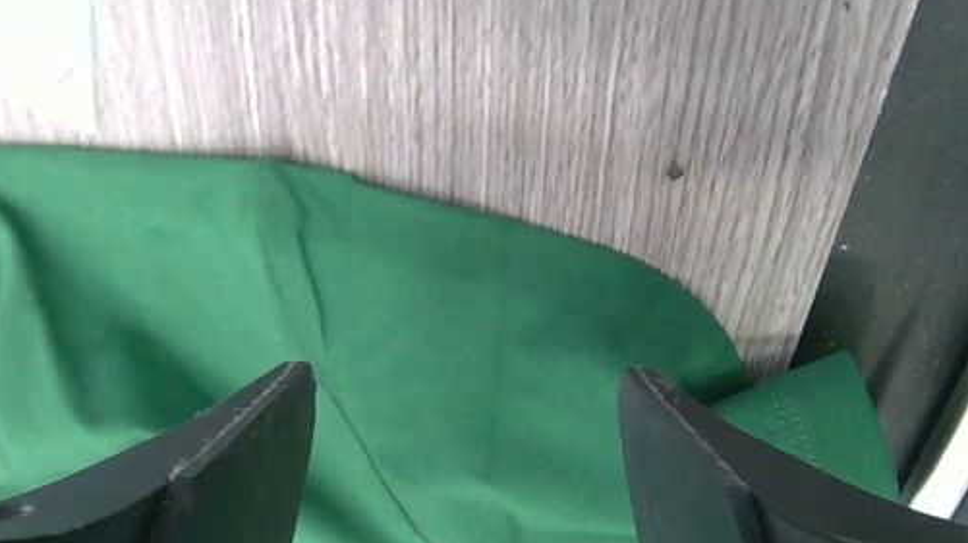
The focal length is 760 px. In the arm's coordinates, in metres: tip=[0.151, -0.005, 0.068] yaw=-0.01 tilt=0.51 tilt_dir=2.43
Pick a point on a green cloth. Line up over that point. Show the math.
Green cloth: at (78, 298)
Where the gripper would land: (557, 258)
Gap right in the picture: about -0.167 m
Gap up in the picture: about -0.047 m
Picture right, in the arm's axes = (cos(yaw), sin(yaw)) = (cos(-0.01), sin(-0.01)) = (1.000, -0.010)
Picture up, in the arm's axes = (-sin(yaw), cos(yaw)) = (0.010, 1.000)
Move = gap right * picture right + gap up * picture up = -0.167 * (1.000, -0.010) + (-0.047) * (0.010, 1.000) = (-0.167, -0.045) m
Goal = tip + move = (0.151, -0.005) + (-0.167, -0.045) = (-0.016, -0.050) m
Distance to move = sqrt((-0.167)^2 + (-0.045)^2) = 0.173 m
Lined up before the move (within 0.02 m)? 0.173 >= 0.02, so no
